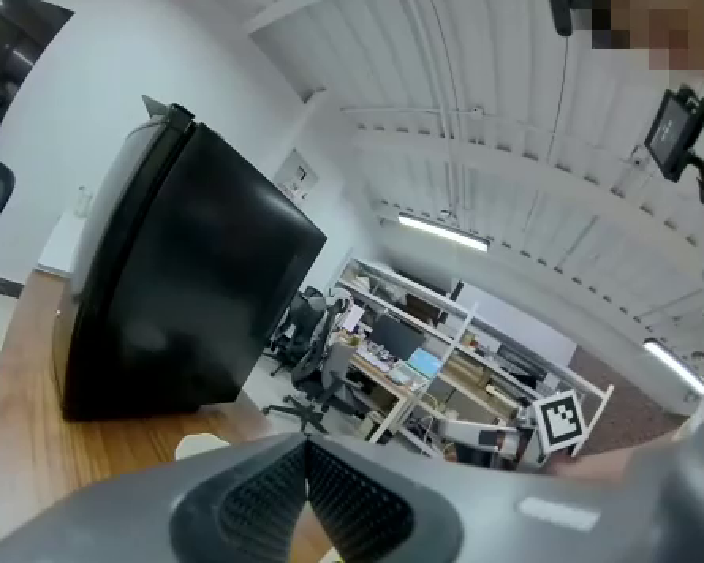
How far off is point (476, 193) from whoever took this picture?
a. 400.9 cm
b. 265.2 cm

b.

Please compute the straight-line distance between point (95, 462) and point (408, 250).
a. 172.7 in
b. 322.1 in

a.

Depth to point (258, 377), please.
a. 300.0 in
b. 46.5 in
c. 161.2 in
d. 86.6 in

d.

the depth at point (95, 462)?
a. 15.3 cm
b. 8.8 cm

a.

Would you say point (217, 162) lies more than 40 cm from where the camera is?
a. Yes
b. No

b.

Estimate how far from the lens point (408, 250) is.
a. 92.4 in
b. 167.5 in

b.

